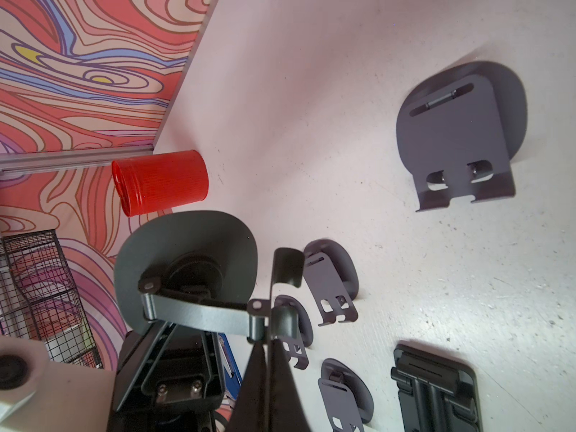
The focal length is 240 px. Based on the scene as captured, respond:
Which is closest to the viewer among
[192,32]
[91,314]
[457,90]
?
[457,90]

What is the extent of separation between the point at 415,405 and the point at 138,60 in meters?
0.653

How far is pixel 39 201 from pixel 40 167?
0.082 meters

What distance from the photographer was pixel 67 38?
0.360m

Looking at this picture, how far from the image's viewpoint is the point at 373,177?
26.5 cm

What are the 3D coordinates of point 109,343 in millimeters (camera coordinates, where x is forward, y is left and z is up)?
(581, 454, -302)

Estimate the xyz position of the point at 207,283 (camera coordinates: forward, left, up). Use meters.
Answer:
(0.148, 0.051, -0.040)

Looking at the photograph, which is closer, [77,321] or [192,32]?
[192,32]

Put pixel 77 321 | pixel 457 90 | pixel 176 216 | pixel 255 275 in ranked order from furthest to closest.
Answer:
pixel 77 321 → pixel 457 90 → pixel 255 275 → pixel 176 216

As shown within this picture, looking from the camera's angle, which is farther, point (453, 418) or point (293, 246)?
point (293, 246)

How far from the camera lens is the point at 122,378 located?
142 mm

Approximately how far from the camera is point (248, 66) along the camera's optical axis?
0.353 meters

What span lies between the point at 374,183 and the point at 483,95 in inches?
4.21

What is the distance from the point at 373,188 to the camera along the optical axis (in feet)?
0.876

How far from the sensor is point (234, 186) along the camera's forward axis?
44.7cm

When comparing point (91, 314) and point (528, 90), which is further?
point (91, 314)

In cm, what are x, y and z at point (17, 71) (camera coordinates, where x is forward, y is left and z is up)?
(37.2, 45.7, 22.8)

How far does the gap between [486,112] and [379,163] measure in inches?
3.59

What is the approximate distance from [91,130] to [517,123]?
2.539 feet

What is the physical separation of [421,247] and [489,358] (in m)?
0.103

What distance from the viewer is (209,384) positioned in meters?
0.163

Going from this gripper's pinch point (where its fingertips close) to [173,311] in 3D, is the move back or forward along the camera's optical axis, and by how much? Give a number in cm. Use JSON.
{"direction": "forward", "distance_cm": 3.1}

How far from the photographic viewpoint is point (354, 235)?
0.973 ft

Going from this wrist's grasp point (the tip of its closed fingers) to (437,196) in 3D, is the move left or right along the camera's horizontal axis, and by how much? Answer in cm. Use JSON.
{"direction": "right", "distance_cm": 13.1}

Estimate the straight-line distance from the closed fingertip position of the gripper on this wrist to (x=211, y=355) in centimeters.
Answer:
8.8

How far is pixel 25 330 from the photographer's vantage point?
0.472 m

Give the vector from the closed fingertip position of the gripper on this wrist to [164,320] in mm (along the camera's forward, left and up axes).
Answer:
(33, 62, -3)
